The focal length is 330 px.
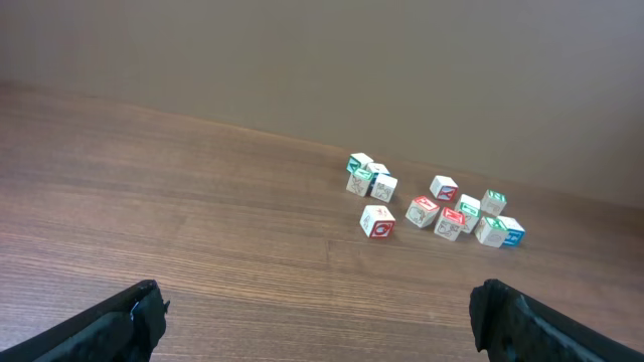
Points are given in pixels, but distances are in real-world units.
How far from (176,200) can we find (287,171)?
0.177 m

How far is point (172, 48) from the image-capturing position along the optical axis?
1.775 feet

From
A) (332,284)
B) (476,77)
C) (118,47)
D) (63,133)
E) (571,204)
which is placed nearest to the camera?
(332,284)

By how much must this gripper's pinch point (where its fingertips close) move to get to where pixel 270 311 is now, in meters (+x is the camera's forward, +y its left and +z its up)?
(0.195, 0.046, -0.081)

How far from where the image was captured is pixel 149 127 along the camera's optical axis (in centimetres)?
52.9

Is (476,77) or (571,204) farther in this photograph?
(571,204)

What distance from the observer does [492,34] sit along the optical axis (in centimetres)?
55.1

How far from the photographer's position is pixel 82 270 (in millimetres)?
279

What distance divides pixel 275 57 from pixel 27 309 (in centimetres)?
46.1

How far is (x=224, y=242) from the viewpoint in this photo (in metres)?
0.348

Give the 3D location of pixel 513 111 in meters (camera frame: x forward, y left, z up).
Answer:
(0.623, -0.367, 0.137)

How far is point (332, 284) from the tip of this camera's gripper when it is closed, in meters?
0.251

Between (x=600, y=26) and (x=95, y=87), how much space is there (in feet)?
2.883

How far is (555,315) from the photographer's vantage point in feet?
0.232

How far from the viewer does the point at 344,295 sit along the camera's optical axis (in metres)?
0.327

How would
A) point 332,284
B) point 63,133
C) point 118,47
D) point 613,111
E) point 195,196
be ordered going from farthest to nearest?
point 613,111
point 118,47
point 63,133
point 195,196
point 332,284

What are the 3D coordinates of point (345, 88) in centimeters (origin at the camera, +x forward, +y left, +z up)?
(58.8, -4.1, 16.8)

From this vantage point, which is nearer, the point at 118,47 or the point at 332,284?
the point at 332,284

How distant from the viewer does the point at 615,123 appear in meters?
0.645

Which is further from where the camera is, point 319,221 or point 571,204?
point 571,204

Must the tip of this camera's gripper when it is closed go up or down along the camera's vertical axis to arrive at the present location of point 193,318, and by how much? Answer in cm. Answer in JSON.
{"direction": "down", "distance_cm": 7.8}

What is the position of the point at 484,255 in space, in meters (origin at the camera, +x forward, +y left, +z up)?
(0.444, -0.221, -0.101)

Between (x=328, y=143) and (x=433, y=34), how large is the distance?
0.862 ft

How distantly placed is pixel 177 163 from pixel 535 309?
0.465 m

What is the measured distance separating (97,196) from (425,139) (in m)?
0.546

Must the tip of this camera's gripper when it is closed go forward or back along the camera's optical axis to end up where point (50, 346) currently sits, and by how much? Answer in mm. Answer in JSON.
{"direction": "back", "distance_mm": 36}

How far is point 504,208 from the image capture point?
58.9 centimetres
